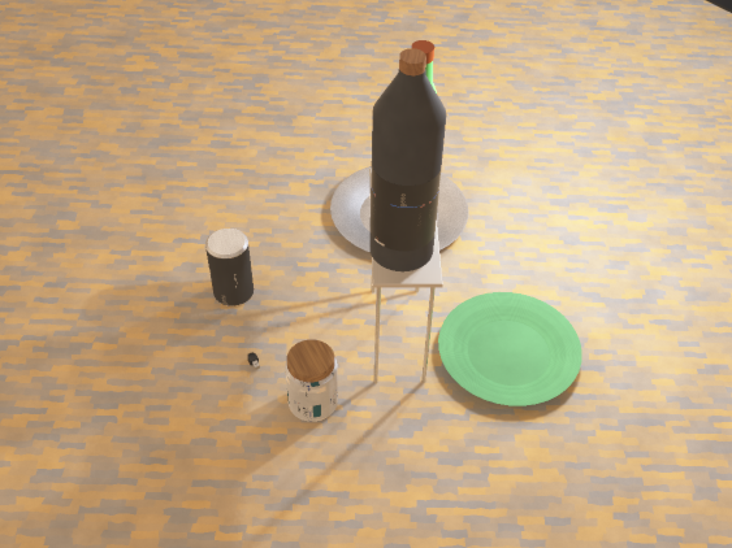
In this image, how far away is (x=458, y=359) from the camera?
1429 millimetres

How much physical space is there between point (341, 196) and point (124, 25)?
2.449 ft

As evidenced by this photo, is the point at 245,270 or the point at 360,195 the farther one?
the point at 360,195

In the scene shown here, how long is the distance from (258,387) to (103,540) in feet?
1.015

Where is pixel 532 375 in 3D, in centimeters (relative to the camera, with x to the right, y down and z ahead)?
(26.2, 16.1, 141.7)

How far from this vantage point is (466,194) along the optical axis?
5.597 ft

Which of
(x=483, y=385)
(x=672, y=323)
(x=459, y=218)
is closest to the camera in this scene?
(x=483, y=385)

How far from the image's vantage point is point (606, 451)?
1.329m

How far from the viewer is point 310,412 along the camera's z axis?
1.337 meters

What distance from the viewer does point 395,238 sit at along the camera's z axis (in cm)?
117.9

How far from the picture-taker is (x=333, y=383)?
51.80 inches

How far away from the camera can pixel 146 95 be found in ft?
6.203

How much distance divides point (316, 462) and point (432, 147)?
19.97 inches

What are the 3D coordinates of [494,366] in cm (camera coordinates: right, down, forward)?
(20.4, 14.7, 142.8)

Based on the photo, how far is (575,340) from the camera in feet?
4.745

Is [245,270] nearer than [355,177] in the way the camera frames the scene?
Yes

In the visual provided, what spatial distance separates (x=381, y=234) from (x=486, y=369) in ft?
1.165
